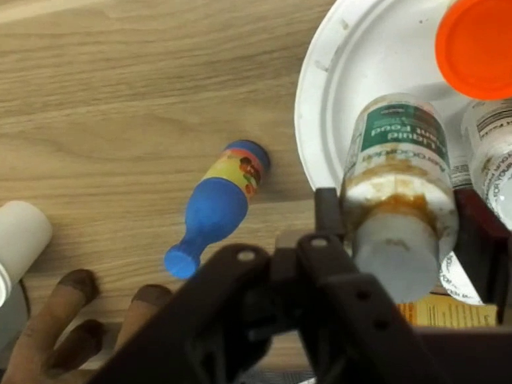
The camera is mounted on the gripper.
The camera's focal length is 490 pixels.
In the camera's view, which way would the plant food bottle at (399, 211) need to slide to line up with the blue bottle at (216, 207): right or left?
left
Would a right-to-left scan of this photo reach the blue bottle at (216, 207) before the plant food bottle at (399, 211)?
no
